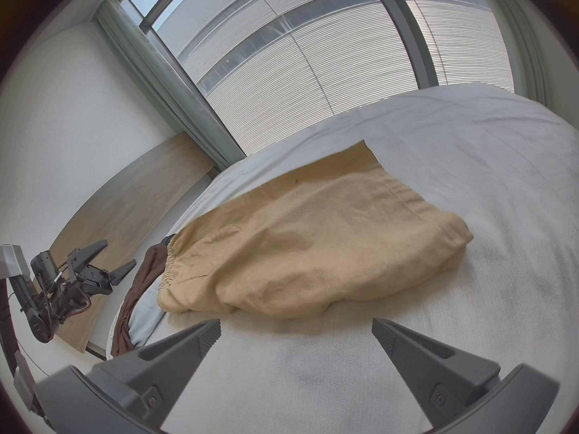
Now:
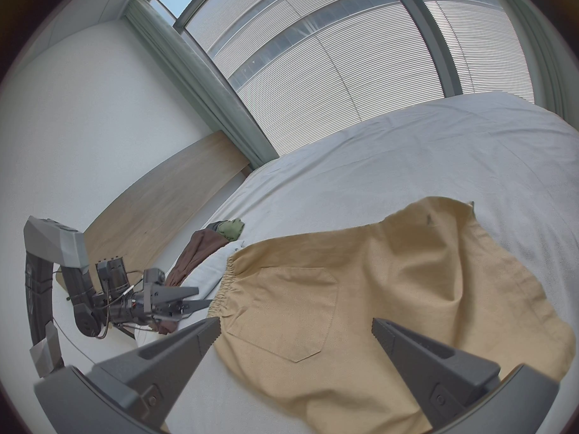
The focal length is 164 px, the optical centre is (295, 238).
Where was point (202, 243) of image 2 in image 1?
[155, 261]
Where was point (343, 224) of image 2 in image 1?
hidden
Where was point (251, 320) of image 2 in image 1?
hidden
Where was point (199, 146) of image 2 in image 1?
[161, 150]
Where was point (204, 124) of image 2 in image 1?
[167, 126]
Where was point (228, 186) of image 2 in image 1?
[193, 191]
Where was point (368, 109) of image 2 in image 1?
[338, 103]
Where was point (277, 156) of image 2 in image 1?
[244, 157]
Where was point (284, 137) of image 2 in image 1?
[251, 136]
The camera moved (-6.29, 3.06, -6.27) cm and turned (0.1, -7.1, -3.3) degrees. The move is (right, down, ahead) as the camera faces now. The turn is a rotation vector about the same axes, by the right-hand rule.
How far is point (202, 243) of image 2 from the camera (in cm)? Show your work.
Same point in image 1: (155, 261)
Lens distortion: too large to triangulate
Depth ≈ 53.5 cm
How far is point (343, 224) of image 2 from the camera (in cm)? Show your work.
Same point in image 1: hidden, so can't triangulate
Depth ≈ 29.5 cm
